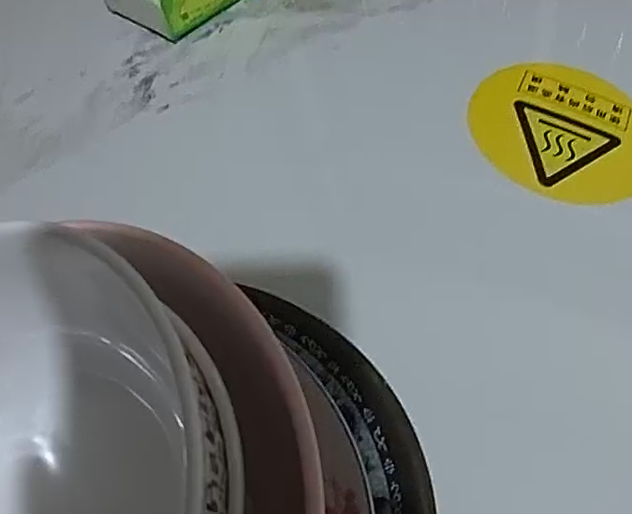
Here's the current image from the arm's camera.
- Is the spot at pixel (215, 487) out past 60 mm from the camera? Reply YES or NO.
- YES
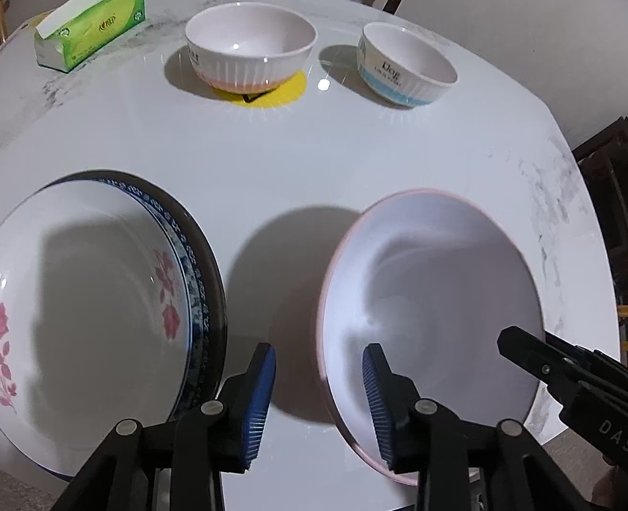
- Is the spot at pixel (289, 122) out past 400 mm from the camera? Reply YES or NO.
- NO
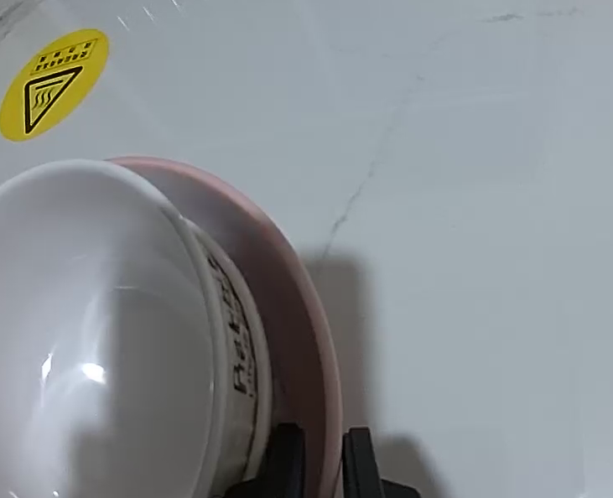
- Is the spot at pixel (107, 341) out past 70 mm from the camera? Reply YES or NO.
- YES
